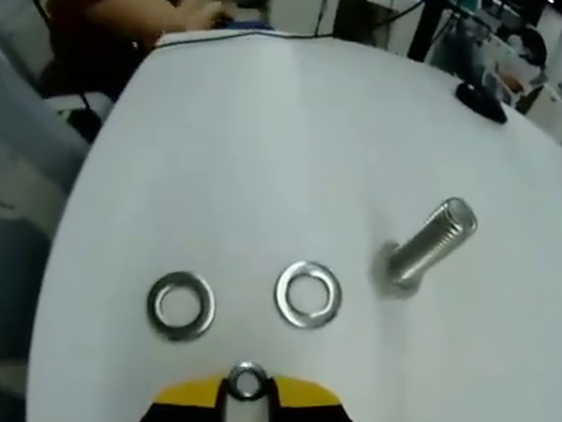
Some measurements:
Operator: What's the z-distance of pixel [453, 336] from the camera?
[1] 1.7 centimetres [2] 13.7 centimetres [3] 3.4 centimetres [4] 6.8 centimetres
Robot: [2]
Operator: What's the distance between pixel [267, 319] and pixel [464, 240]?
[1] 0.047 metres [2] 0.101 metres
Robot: [2]
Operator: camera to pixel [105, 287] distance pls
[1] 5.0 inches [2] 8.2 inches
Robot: [1]
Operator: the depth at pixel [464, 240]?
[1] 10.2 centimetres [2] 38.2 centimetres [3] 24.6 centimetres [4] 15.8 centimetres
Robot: [1]
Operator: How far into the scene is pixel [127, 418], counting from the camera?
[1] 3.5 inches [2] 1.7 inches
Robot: [1]
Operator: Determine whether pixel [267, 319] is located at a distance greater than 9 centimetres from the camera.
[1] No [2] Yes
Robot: [2]
